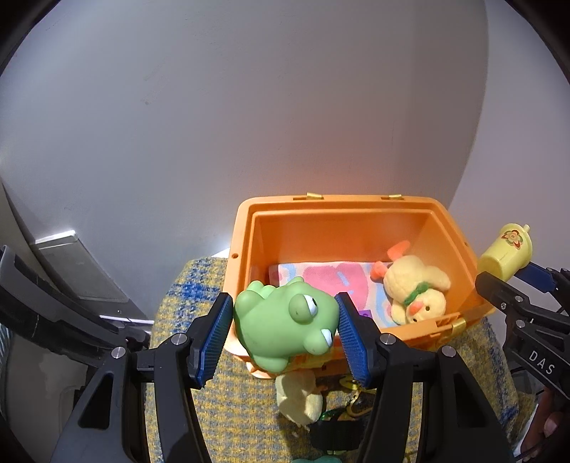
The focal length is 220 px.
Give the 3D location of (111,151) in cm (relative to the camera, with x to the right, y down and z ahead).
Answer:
(-27.2, -14.0, 25.0)

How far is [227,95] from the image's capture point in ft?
0.762

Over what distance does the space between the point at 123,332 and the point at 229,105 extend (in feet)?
2.263

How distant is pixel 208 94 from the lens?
22.8cm

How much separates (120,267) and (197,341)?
0.528m

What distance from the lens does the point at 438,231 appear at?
9.82 inches

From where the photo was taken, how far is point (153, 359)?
0.063 meters

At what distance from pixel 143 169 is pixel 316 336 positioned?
347 millimetres

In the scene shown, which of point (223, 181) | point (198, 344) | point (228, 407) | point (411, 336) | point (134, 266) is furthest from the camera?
point (134, 266)

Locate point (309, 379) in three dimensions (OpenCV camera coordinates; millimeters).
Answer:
(30, 148, 195)

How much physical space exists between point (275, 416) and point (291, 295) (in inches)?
8.67

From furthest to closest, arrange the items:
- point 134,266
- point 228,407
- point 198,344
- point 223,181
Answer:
point 134,266, point 223,181, point 228,407, point 198,344

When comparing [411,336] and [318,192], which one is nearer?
[411,336]

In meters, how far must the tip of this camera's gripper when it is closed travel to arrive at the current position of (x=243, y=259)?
0.090

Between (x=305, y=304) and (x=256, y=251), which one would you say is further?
(x=256, y=251)

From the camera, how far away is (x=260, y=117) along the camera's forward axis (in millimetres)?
255

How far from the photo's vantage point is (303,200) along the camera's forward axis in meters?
0.263

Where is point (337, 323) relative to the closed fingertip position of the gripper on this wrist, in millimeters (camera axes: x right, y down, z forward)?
(28, 7, -31)

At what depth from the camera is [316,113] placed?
0.247 metres

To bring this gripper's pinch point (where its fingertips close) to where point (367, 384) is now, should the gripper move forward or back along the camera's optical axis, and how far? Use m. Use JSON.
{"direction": "back", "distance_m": 0.071}

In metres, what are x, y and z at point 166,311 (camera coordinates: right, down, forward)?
(-0.187, 0.117, 0.309)

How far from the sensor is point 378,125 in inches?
9.79

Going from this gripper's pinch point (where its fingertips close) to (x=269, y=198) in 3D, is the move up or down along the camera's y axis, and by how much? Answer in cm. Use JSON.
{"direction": "up", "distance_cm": 8.6}

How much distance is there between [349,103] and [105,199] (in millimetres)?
434

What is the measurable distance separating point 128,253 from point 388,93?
57.2 centimetres

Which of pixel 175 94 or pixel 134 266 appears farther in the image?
pixel 134 266

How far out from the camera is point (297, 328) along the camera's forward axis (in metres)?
0.095
